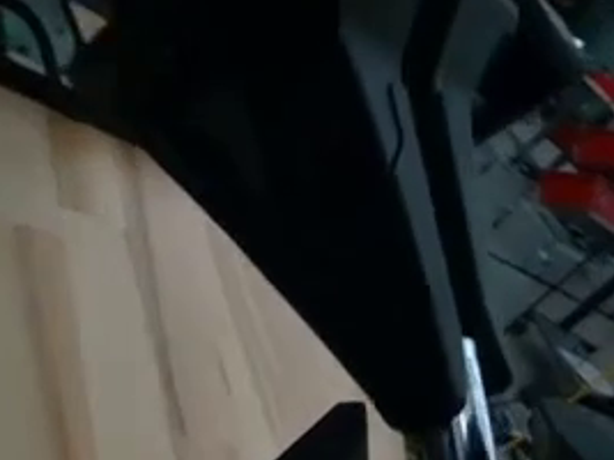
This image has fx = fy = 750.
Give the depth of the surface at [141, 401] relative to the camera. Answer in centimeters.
37.6 centimeters.
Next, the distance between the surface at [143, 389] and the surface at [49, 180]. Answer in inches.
6.0 inches.
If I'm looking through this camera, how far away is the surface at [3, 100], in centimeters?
48.9 centimeters.
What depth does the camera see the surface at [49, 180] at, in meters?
0.461 meters.
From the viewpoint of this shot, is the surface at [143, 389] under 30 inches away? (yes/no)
Yes.
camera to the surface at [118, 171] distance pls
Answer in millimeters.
518 millimeters.
